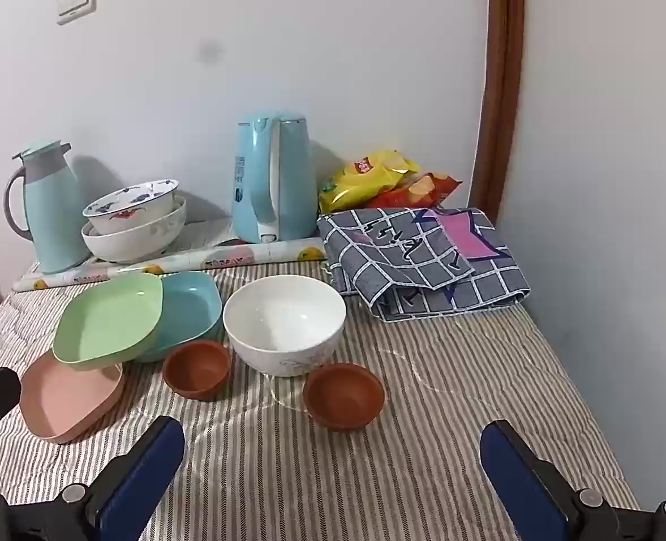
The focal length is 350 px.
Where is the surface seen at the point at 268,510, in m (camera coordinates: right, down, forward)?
(-0.051, 0.185, 0.221)

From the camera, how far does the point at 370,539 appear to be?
0.203 m

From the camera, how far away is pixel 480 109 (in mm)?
625

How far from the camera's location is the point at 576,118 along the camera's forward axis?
412mm

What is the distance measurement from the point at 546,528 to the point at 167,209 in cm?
59.0

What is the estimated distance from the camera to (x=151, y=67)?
497mm

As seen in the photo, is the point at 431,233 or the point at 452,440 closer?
the point at 452,440

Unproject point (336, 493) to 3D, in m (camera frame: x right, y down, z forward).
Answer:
(0.003, 0.176, 0.236)

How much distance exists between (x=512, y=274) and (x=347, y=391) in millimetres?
288

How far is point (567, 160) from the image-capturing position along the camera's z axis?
455mm

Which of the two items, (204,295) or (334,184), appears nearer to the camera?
(204,295)

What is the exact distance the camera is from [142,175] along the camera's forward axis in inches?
23.41

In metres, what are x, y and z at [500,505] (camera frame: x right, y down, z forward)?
(0.144, 0.192, 0.219)

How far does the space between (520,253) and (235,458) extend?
615 mm

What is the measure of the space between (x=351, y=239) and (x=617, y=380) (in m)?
0.435

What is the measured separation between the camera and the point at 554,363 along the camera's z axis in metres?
0.360

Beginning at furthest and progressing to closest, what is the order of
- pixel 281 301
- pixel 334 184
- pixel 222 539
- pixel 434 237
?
pixel 334 184, pixel 434 237, pixel 281 301, pixel 222 539

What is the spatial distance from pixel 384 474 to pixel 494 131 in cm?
64.6

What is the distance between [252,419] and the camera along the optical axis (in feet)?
0.967

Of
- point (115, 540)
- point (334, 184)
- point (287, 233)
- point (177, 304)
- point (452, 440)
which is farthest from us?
point (334, 184)

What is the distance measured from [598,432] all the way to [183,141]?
0.773 metres

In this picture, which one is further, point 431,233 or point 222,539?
point 431,233

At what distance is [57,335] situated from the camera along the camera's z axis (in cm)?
29.7
